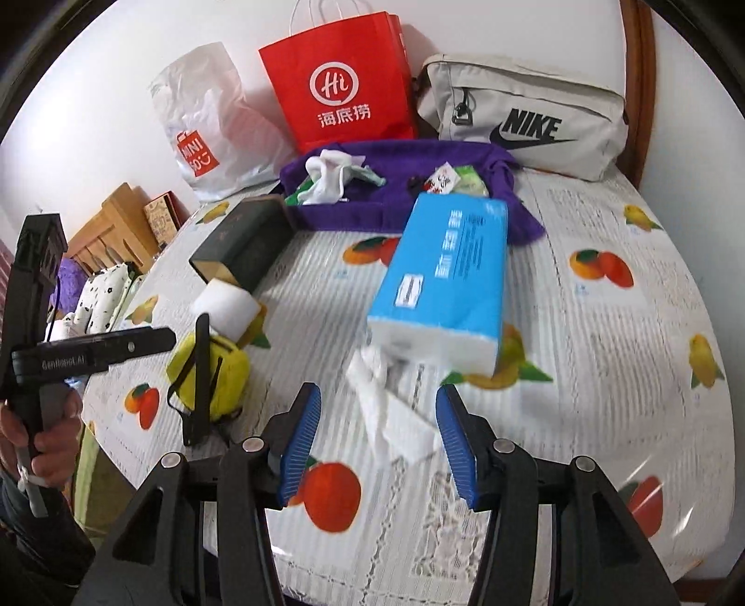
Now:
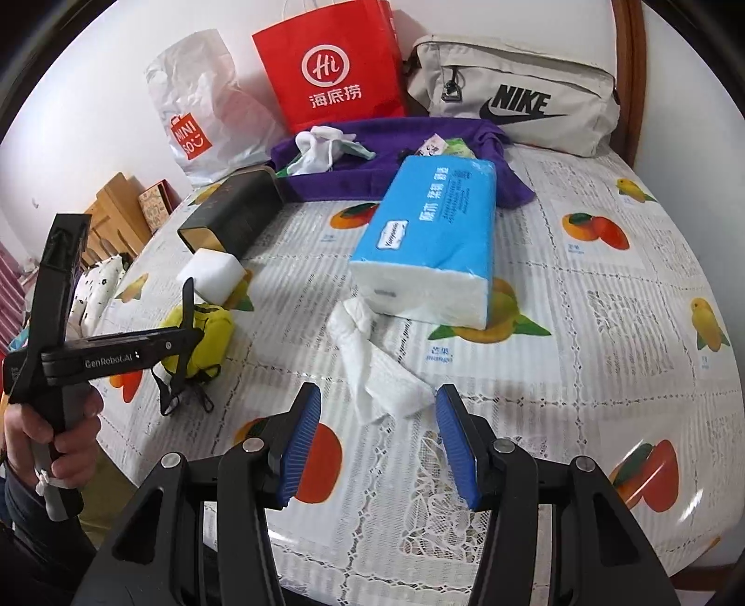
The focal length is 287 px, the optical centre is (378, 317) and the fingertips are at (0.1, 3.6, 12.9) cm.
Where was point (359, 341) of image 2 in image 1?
[376, 389]
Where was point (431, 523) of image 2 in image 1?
[440, 550]
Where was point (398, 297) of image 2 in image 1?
[413, 349]
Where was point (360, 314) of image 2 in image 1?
[377, 364]
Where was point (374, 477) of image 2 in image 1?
[390, 511]
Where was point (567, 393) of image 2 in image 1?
[564, 437]
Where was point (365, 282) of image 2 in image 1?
[382, 335]
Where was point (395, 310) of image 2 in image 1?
[409, 356]
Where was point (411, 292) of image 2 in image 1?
[426, 344]
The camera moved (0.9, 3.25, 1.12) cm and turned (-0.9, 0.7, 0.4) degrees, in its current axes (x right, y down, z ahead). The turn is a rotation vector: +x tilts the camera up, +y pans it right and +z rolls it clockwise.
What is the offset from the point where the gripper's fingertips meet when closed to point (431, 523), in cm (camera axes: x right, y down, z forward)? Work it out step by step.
Match in image 1: (440, 550)
Lens distortion: too large to triangulate
Estimated depth ≈ 12.7 cm
Right of the camera ≈ 3.0 cm
Down from the camera ≈ 11.4 cm
Offset = (right, down, depth) - fingertips = (3.0, 11.4, 12.7) - (0.1, 3.6, 12.9) = (2.9, 7.8, -0.2) cm
Between the fingers? no
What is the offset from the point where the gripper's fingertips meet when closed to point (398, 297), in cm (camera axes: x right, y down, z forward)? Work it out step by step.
Match in image 1: (413, 349)
Lens distortion: small
With the camera's turn undone = (413, 349) rotated by (0.9, -0.7, -0.4) degrees = (410, 344)
Disparity in y = 344 - 297 = 47 px
Pixels from centre = 344 - 317 = 27 px
Depth = (focal length × move down - pixels from centre × move ahead) / disparity = (287 × 3.25 - 27 × 1.12) / 47 = (932.75 - 30.24) / 47 = 902.51 / 47 = 19.2 cm
Right of the camera = (x - centre x) × depth / focal length = (398 - 378) × 19.2 / 287 = 1.3 cm
Down from the camera = (y - centre y) × depth / focal length = (297 - 317) × 19.2 / 287 = -1.3 cm
Offset = (right, down, depth) - fingertips = (1.3, -1.3, 19.2) - (0.1, 3.6, 12.9) = (1.2, -4.9, 6.3) cm
Between the fingers? no
